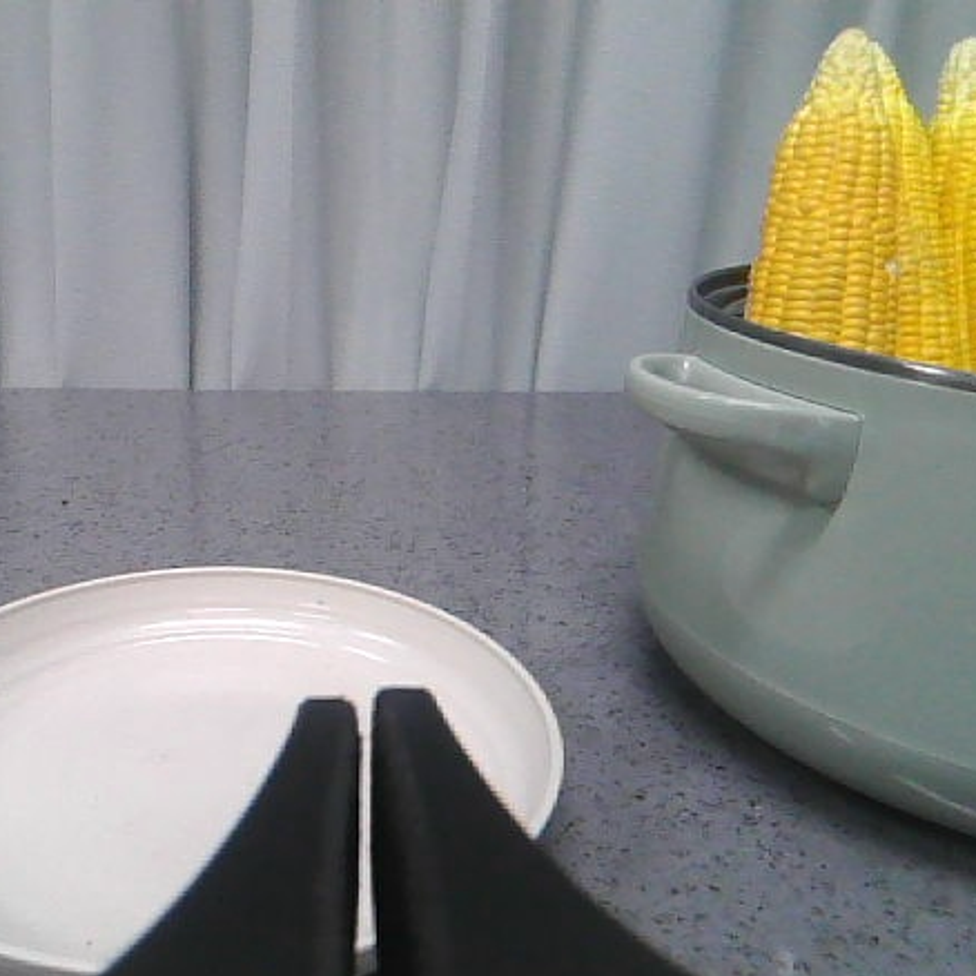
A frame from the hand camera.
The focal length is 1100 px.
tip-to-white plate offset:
8.6 centimeters left, 12.2 centimeters down, 17.0 centimeters forward
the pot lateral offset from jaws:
13.8 centimeters right
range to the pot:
29.1 centimeters
